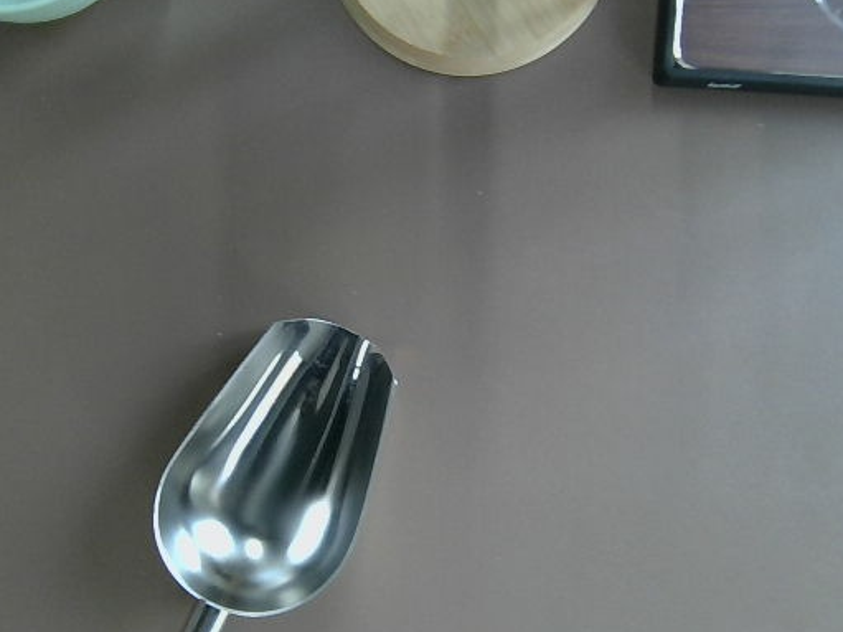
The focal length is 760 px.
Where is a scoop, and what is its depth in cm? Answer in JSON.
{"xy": [259, 497], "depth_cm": 35.4}
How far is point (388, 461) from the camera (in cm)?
39.6
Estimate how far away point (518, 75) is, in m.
0.388
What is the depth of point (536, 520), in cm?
39.5
